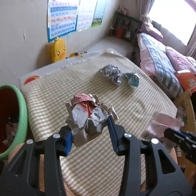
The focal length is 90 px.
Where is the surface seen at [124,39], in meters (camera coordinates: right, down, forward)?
(0.737, -1.534, 2.039)

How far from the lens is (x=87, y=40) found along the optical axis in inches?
45.05

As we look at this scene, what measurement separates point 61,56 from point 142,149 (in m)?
0.797

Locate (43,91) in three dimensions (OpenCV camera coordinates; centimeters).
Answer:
(-17.3, -2.1, 25.7)

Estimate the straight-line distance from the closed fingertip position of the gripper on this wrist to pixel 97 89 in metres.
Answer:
0.190

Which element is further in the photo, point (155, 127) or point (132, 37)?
point (132, 37)

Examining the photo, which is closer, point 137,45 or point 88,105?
point 88,105

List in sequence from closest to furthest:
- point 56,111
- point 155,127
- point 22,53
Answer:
point 155,127 < point 56,111 < point 22,53

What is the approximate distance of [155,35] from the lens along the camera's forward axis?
144.1 centimetres

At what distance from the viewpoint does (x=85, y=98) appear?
11.7cm

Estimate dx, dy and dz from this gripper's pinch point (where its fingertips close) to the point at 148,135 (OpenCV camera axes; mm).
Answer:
(109, 45, 25)

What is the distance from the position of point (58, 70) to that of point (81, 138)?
30.6 cm

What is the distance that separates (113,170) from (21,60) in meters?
0.689

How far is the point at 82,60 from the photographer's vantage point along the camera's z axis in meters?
0.384

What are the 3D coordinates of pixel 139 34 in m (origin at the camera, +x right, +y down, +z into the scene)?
(0.869, -1.271, 1.416)

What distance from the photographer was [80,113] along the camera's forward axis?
0.102m

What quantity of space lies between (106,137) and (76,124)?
0.164 meters

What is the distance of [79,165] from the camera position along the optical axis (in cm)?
17.3

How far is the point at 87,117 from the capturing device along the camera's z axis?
0.102m

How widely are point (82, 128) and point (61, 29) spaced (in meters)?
0.817

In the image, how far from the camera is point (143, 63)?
1.962ft

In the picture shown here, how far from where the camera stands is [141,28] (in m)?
1.491

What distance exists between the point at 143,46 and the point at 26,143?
117.2 cm

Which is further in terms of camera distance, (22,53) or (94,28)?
(94,28)

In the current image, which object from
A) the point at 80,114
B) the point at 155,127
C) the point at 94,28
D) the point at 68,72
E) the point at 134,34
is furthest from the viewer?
the point at 134,34

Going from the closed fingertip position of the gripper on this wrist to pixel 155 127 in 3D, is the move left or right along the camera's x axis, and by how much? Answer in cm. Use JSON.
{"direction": "right", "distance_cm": 12.1}

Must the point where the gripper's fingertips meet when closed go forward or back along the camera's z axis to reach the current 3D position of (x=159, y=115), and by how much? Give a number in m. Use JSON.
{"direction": "forward", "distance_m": 0.029}
